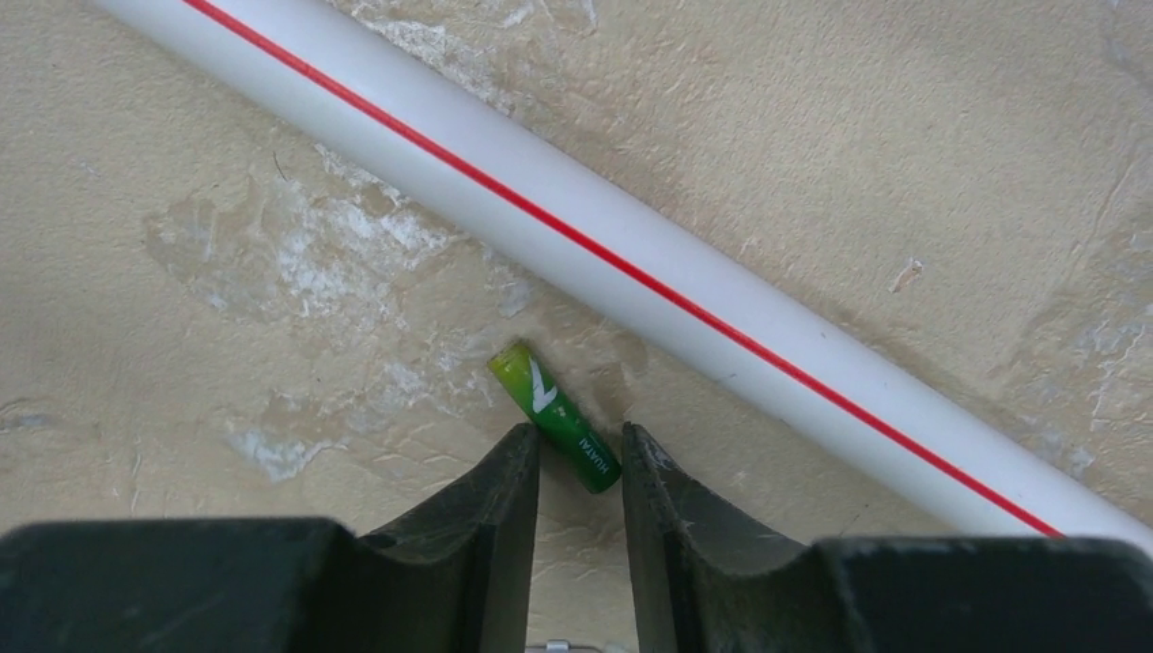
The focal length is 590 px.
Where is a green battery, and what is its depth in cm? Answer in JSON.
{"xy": [522, 374], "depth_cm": 14.2}
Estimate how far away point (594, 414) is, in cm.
15.1
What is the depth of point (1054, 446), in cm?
15.0
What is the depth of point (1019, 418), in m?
0.148
